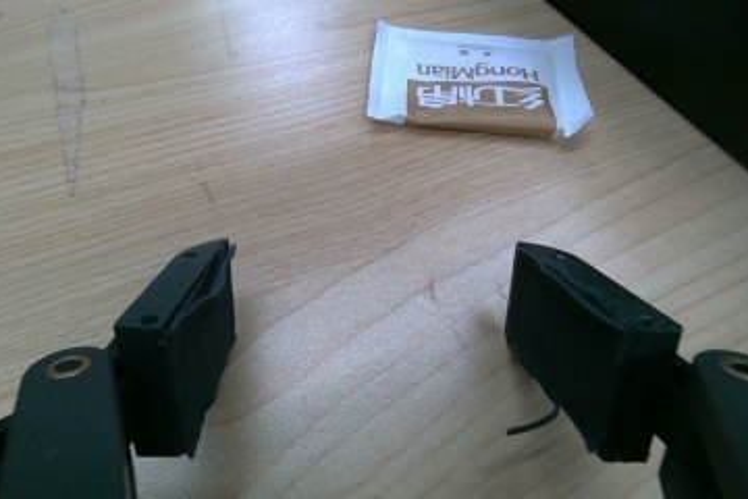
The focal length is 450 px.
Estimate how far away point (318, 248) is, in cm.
11.7
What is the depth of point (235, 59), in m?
0.154
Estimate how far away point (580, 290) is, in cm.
7.2
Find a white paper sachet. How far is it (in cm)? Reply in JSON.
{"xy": [456, 80], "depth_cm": 14.5}
